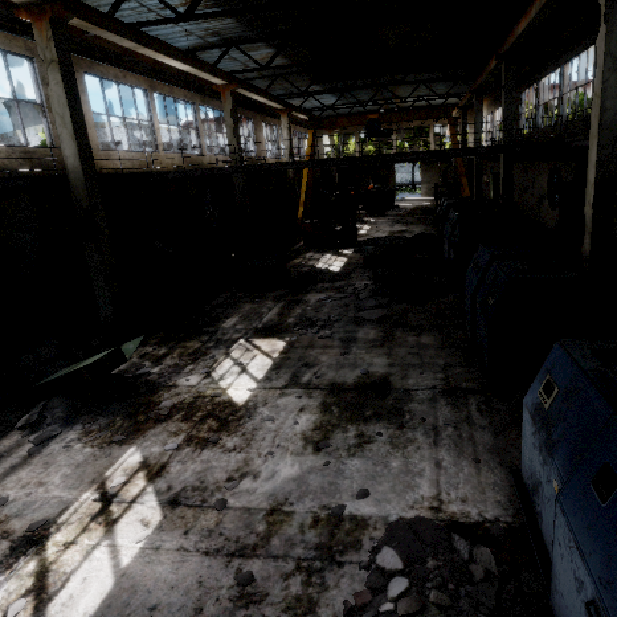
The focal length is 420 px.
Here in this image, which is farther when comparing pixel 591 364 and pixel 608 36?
pixel 608 36

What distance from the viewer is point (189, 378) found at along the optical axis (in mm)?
8614

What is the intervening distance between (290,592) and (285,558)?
0.37 m

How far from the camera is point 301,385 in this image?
7766mm

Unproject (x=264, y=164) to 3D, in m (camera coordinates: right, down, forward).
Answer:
(-1.38, -4.66, 13.61)

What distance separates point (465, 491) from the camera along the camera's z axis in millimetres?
4892

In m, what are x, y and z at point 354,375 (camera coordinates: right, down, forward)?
(0.88, 1.22, 7.90)

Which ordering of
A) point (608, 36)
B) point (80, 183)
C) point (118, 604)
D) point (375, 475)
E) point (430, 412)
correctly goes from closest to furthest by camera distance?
point (118, 604) → point (375, 475) → point (430, 412) → point (608, 36) → point (80, 183)

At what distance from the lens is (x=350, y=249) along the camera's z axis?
65.0 ft

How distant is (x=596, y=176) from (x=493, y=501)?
7226mm

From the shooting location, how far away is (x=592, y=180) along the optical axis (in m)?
8.33

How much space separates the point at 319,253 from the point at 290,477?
14.8 metres

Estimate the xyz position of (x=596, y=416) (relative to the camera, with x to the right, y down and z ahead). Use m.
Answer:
(2.34, 0.87, 3.28)

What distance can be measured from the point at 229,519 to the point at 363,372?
363 centimetres

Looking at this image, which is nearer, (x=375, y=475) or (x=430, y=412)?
(x=375, y=475)

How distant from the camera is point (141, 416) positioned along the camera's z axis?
7456 millimetres

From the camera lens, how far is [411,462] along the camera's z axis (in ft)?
18.0

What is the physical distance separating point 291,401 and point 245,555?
2.91m

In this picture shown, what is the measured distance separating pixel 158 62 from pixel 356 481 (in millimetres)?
20470

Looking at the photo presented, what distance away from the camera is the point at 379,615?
3.58 meters

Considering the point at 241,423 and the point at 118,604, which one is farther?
the point at 241,423

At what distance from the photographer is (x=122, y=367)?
31.1 feet

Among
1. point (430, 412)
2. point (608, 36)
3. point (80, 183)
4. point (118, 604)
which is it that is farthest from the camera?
point (80, 183)
